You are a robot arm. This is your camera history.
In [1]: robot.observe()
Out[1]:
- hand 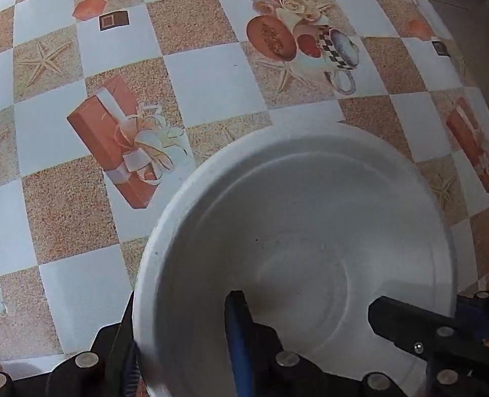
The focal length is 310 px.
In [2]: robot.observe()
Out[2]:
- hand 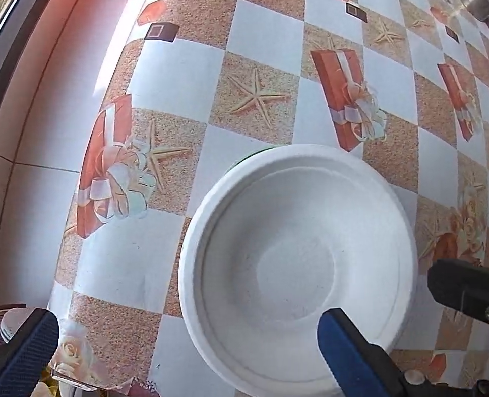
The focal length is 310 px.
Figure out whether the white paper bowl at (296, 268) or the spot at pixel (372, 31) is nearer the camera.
The white paper bowl at (296, 268) sits closer.
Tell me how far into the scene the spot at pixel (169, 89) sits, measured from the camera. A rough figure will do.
Approximately 21 cm.
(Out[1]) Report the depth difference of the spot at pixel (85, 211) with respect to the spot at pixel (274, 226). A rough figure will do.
5 cm.
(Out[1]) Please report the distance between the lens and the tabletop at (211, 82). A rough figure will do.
The depth is 22 cm.
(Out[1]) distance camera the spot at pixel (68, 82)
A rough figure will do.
20 cm from the camera.
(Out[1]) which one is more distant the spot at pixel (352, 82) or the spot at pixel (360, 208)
The spot at pixel (352, 82) is further away.
